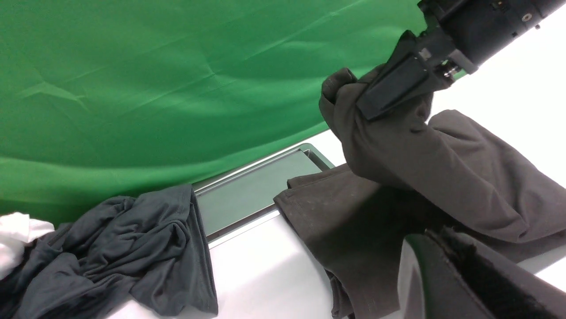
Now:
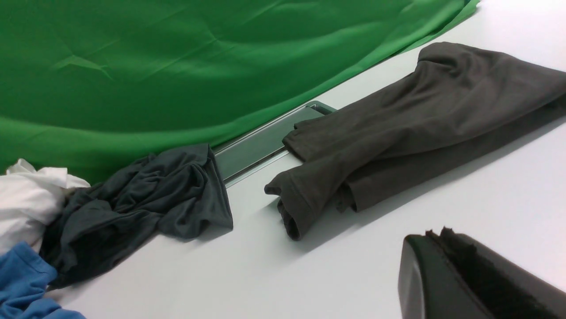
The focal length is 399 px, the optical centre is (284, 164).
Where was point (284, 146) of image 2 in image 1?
[274, 204]
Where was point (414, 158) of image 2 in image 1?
hidden
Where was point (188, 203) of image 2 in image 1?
[167, 267]
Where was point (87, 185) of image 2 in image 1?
[51, 228]
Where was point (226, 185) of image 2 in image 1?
[210, 244]
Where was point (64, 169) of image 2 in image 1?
[26, 216]
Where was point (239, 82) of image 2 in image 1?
[232, 120]
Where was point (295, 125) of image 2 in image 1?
[289, 182]
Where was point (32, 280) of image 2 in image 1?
out of view
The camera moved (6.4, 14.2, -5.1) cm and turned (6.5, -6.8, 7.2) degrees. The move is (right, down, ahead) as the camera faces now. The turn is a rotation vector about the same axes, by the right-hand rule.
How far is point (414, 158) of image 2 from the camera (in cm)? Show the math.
Match in image 1: hidden, so can't triangulate
Depth by eye ≈ 41.6 cm
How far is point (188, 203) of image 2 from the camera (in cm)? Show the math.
Match in image 1: (167, 267)
Lens distortion: small
Without the rotation = (167, 267) rotated by (-6.5, 6.8, -7.2) degrees = (230, 325)
Disparity in y = 325 - 203 = 122 px
Pixels from centre = 325 - 164 = 161 px
Depth = (focal length * move down - pixels from centre * move ahead) / disparity = (399 * 14.2 - 161 * (-5.1)) / 122 = (5665.8 - (-821.1)) / 122 = 6486.9 / 122 = 53.2 cm
